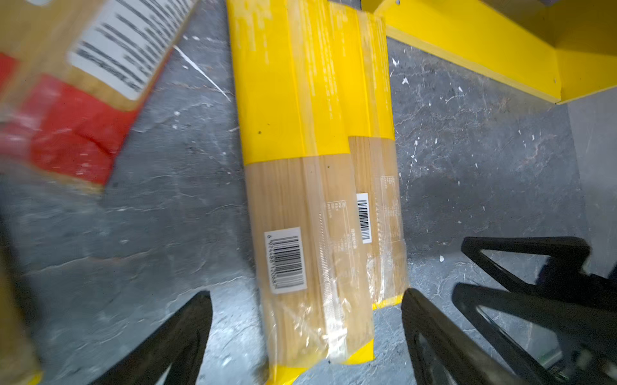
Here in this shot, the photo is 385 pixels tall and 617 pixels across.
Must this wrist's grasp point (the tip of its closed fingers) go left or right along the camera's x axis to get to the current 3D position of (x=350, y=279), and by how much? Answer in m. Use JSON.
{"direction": "right", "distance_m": 0.032}

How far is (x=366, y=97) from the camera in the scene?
19.9 cm

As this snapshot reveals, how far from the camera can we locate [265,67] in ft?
0.52

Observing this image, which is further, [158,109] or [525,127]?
[525,127]

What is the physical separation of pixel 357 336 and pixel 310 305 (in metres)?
0.04

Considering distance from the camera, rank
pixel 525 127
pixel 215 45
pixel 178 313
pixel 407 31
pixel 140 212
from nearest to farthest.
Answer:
pixel 178 313 < pixel 140 212 < pixel 215 45 < pixel 407 31 < pixel 525 127

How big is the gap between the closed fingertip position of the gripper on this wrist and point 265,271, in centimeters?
5.7

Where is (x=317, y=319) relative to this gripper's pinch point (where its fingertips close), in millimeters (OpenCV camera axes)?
(7, 36, 52)

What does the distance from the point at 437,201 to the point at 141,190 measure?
11.54 inches

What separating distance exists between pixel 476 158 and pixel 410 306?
0.30 meters

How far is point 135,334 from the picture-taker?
133 mm

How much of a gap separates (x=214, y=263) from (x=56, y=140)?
0.354ft

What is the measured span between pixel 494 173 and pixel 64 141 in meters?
0.46

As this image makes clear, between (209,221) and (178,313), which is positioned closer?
(178,313)

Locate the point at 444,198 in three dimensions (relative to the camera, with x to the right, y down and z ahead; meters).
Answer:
(0.168, 0.019, 0.267)

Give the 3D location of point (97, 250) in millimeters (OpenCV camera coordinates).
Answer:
(-127, 39, 130)

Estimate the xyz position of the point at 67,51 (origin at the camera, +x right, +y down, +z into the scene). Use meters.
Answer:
(-0.128, -0.065, 0.114)

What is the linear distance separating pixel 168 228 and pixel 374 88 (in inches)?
7.95

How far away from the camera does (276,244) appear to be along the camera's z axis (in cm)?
14.6

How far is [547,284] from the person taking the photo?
0.583 ft

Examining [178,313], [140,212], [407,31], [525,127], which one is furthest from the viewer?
[525,127]

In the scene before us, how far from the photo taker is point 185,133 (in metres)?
0.16

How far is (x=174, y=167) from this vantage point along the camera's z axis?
5.99 inches

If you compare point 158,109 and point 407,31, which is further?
point 407,31

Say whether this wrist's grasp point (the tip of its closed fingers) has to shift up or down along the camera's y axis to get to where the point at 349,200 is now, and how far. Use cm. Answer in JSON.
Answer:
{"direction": "up", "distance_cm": 3.7}

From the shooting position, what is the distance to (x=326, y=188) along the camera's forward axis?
0.16m

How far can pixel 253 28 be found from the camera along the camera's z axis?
16.1 cm
